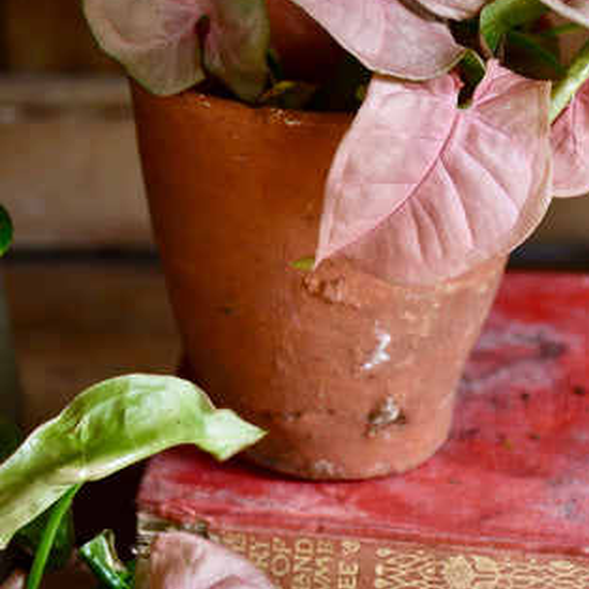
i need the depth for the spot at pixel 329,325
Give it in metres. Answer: About 0.625m
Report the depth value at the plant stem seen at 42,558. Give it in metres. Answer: About 0.551m
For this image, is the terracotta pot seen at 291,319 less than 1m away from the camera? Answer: Yes
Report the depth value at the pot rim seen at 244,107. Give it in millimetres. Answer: About 592mm
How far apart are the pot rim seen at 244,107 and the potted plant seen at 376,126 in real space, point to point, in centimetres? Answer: About 6.8cm
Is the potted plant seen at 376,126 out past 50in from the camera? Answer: No
